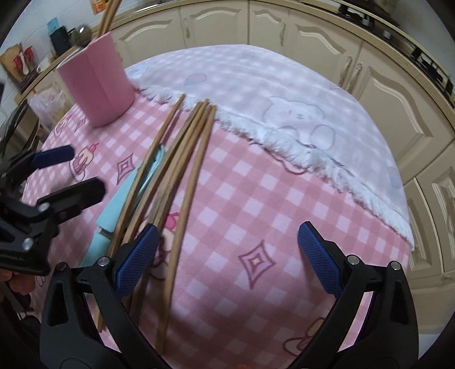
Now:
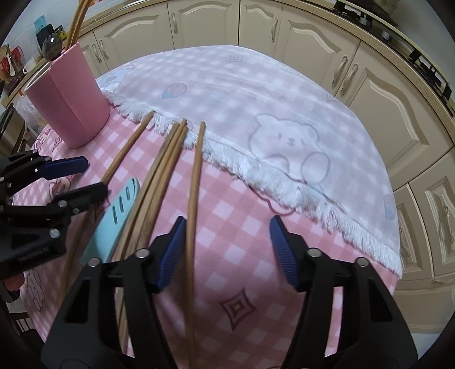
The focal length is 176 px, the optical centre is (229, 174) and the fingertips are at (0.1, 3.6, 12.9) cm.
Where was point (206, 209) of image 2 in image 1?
[227, 168]
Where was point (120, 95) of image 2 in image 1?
[144, 82]
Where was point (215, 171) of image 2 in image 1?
[234, 137]
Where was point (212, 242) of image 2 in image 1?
[233, 196]
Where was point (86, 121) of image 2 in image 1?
[114, 101]
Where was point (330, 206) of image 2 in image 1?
[338, 169]
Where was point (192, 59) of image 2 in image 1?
[210, 55]
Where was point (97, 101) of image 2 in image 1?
[124, 85]
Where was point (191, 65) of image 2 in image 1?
[209, 60]
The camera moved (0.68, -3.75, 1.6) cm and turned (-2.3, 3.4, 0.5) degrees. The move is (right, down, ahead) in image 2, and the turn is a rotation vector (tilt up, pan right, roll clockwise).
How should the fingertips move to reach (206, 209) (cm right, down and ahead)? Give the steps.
Same point in image 1: (227, 168)
Lens distortion: small
Corrected for the turn = (227, 168) rotated by (2.3, -3.4, -0.5) degrees = (216, 161)
Shift in y = 161 - 209 = -48 px
Pixels from centre = 161 - 174 = -13 px
Depth = (focal length * move down - pixels from centre * move ahead) / shift = (176 * (-3.75) - (-13) * 1.6) / (-48) = (-660 - (-20.8)) / (-48) = -639.2 / (-48) = 13.3 cm
Right of the camera = (x - centre x) * depth / focal length = (206 - 229) * 13.3 / 176 = -1.7 cm
Down from the camera = (y - centre y) * depth / focal length = (209 - 174) * 13.3 / 176 = 2.6 cm
Offset = (right, down, depth) - fingertips = (-1.7, 2.6, 13.3) - (0.1, 3.6, 12.9) = (-1.8, -1.0, 0.4) cm
Between the fingers? maybe
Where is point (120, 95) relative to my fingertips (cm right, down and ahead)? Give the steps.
Same point in image 1: (144, 82)
Lens distortion: too large to triangulate
Depth ~ 18.6 cm
Right of the camera ~ -14.7 cm
Down from the camera ~ -10.7 cm
Offset = (right, down, depth) - fingertips = (-14.7, -10.7, 18.6) - (0.1, 3.6, 12.9) = (-14.8, -14.3, 5.7) cm
Between the fingers? no
